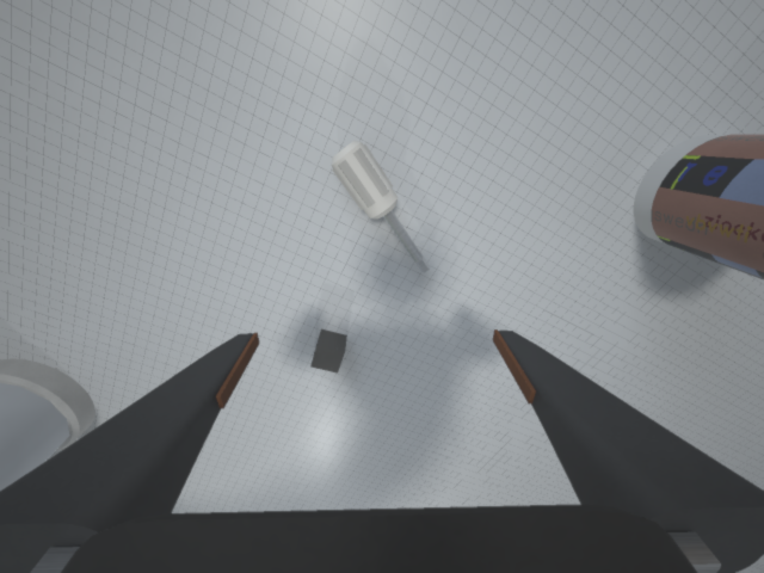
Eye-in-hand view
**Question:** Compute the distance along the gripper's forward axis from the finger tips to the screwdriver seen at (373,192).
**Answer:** 0.079 meters

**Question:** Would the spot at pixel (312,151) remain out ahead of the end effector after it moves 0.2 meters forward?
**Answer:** No

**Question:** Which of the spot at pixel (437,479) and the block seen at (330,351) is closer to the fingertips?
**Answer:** The block seen at (330,351)

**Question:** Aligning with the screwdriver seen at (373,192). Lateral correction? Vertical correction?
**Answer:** Left: 0.001 meters; up: 0.045 meters

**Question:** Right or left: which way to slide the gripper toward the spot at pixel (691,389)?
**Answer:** Right

